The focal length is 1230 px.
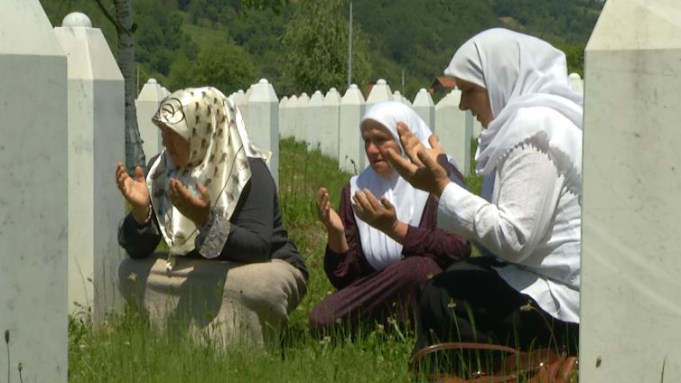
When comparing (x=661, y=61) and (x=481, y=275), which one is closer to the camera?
(x=661, y=61)

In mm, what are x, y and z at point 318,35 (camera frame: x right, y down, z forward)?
(-1284, -9028, 71052)

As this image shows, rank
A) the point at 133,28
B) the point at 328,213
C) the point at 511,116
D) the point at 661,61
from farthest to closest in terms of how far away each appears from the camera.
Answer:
the point at 133,28, the point at 328,213, the point at 511,116, the point at 661,61

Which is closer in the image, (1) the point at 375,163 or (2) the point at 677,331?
(2) the point at 677,331

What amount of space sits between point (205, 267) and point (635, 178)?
333 centimetres

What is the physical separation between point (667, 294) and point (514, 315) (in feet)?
5.84

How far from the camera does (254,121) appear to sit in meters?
11.5

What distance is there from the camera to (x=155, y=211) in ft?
20.8

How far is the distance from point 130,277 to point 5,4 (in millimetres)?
2962

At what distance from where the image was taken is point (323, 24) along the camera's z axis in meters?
71.3

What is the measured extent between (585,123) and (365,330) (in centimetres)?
321

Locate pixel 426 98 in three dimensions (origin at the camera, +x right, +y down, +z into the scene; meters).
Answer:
(1.07, -1.15, 15.27)

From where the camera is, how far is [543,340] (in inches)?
194

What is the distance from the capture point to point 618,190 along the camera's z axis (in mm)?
3175

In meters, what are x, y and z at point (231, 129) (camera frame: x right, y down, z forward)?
(-0.56, -0.32, 6.30)

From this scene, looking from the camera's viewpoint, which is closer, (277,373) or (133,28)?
(277,373)

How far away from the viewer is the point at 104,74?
6475mm

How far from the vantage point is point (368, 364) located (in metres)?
5.50

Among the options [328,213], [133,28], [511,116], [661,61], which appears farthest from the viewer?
[133,28]

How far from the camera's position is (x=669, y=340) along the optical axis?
10.4ft

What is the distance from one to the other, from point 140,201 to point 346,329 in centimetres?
122

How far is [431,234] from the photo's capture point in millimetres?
6055

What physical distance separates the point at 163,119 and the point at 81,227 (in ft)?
2.77
